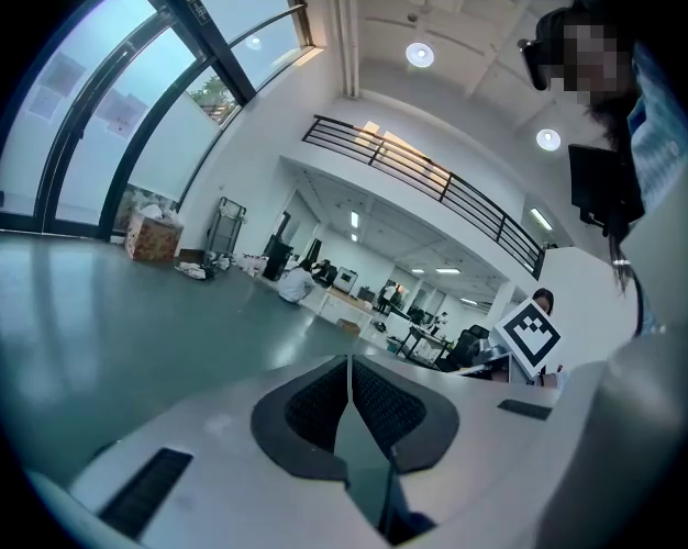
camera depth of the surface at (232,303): 1.69 metres
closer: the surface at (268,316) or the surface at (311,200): The surface at (268,316)
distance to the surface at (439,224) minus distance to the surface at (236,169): 0.55 metres
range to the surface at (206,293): 1.53 metres
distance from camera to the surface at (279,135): 2.39 metres
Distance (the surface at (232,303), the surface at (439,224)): 3.32 metres
